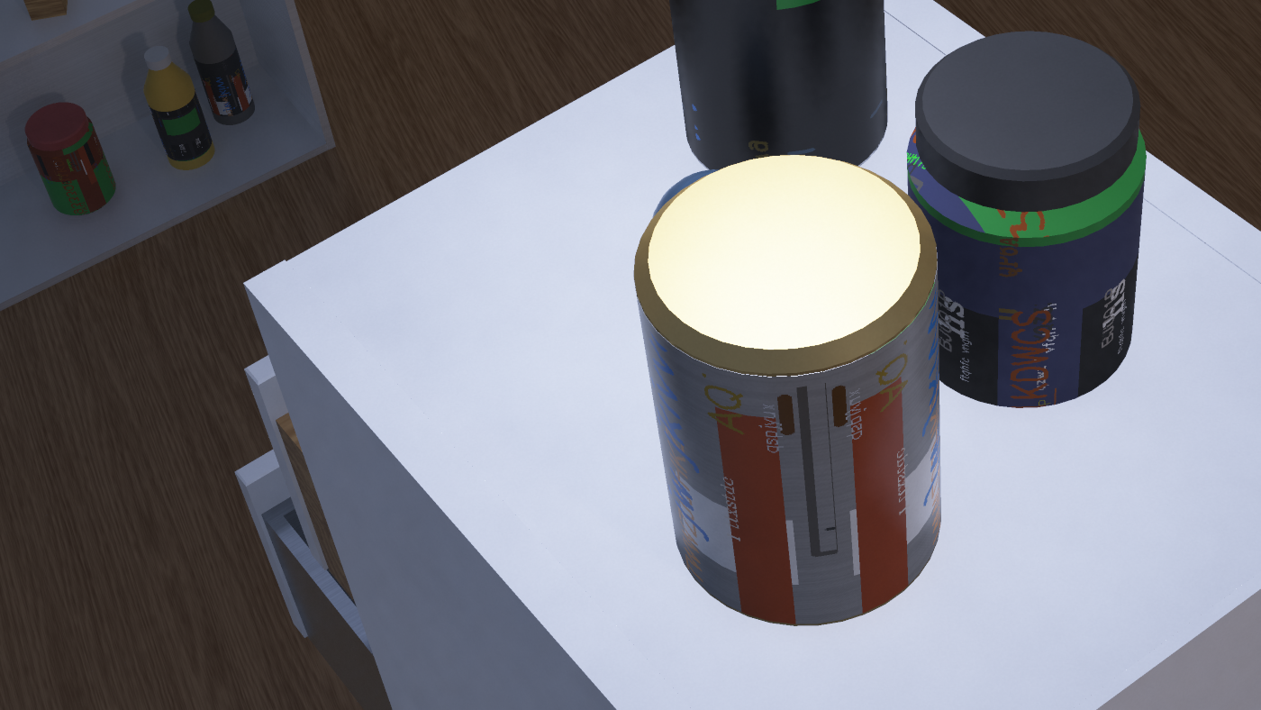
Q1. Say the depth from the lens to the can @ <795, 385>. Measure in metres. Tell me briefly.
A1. About 0.518 m.

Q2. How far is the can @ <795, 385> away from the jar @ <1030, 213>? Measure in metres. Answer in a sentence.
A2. That's roughly 0.100 m.

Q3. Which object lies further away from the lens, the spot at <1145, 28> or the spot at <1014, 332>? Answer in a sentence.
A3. The spot at <1145, 28> is the more distant one.

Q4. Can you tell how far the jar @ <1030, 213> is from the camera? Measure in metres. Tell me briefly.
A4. Somewhere near 0.579 m.

